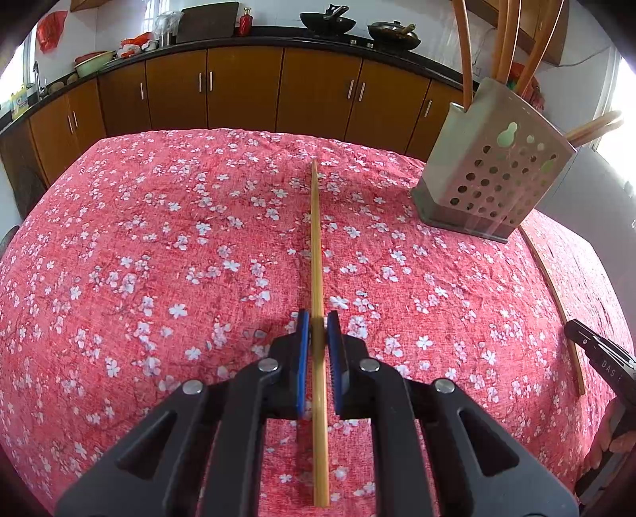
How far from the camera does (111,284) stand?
117 millimetres

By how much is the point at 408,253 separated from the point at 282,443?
0.154 m

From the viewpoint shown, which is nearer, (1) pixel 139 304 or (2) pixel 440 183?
(1) pixel 139 304

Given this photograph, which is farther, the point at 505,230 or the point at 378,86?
the point at 378,86

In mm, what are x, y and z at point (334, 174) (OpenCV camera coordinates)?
(16, -84, 231)

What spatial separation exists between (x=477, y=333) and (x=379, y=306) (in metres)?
0.080

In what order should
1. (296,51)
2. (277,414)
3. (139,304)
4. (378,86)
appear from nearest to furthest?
(277,414)
(139,304)
(296,51)
(378,86)

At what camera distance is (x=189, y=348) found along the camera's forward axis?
0.355 ft

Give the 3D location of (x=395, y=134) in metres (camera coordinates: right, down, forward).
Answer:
(0.439, -0.704, 1.198)

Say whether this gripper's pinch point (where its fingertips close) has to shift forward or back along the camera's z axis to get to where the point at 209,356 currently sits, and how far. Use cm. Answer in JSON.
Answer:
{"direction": "back", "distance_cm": 2.2}

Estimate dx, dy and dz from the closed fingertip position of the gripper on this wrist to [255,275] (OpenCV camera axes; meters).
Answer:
(-0.037, -0.025, 0.014)

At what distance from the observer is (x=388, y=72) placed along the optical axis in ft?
3.003

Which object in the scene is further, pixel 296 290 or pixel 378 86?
pixel 378 86

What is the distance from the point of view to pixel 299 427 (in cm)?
9.5

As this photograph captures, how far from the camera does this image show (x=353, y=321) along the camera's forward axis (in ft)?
0.446

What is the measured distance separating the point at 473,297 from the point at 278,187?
0.185 metres

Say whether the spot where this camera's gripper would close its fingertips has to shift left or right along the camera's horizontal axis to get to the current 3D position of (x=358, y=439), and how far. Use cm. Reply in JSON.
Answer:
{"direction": "right", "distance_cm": 2.0}

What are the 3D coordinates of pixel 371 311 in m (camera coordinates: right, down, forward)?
(0.033, 0.031, 0.142)

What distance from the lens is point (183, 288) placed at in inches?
5.08

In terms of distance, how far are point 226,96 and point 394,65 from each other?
859 mm

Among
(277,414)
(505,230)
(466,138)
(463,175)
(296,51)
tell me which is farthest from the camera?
(296,51)

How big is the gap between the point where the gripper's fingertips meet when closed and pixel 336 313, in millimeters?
20

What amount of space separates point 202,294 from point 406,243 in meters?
0.153

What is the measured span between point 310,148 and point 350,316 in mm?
200

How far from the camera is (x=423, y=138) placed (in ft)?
3.966

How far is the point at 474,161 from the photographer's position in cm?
15.3

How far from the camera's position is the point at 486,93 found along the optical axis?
10.9 centimetres
